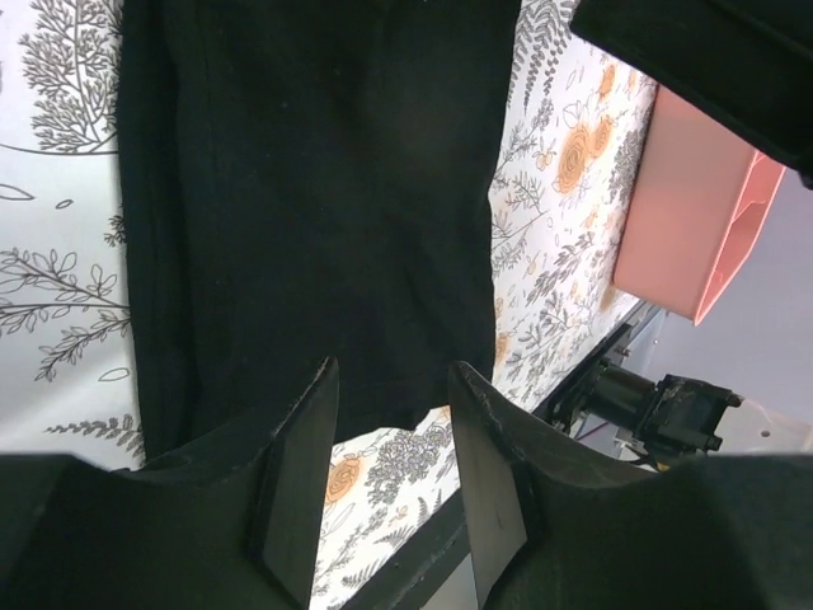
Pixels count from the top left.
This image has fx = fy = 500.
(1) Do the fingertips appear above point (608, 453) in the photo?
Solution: yes
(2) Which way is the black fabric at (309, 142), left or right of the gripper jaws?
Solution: left
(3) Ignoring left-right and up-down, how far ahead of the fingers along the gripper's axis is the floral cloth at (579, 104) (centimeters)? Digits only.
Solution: 21.8
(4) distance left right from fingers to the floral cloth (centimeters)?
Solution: 11.6 right
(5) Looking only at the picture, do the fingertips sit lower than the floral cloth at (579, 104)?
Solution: yes
